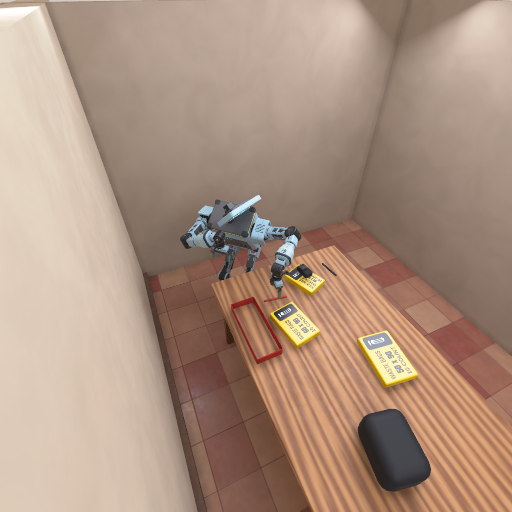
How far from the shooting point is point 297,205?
3.695 metres

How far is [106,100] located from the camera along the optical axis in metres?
2.230

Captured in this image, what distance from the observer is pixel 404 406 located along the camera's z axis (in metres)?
1.660

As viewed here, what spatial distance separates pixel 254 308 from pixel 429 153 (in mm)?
2299

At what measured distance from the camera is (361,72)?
9.634 ft

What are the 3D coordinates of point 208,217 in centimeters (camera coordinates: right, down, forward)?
(-39.0, -31.6, 246.5)

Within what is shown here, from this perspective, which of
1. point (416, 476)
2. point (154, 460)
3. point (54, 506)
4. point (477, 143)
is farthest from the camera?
point (477, 143)

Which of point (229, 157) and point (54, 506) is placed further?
point (229, 157)

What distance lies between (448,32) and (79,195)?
10.036 feet

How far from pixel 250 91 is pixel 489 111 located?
1.915 meters

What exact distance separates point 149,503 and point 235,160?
2.696 m

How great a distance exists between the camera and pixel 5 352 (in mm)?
367

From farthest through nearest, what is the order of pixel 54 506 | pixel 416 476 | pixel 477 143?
1. pixel 477 143
2. pixel 416 476
3. pixel 54 506

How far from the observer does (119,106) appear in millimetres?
2287

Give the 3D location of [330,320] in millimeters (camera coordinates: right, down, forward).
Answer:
(517, 448, 2082)

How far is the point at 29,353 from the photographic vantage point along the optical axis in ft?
1.385

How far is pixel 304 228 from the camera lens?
4.010 meters

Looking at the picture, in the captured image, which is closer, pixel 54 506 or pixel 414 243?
pixel 54 506

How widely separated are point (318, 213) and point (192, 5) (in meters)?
2.534

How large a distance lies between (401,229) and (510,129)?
4.625ft

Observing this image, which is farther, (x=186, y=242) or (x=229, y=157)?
(x=229, y=157)

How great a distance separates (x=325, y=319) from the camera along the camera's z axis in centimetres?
208.8

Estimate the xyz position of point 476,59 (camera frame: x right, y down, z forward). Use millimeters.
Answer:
(1710, -1524, 2327)
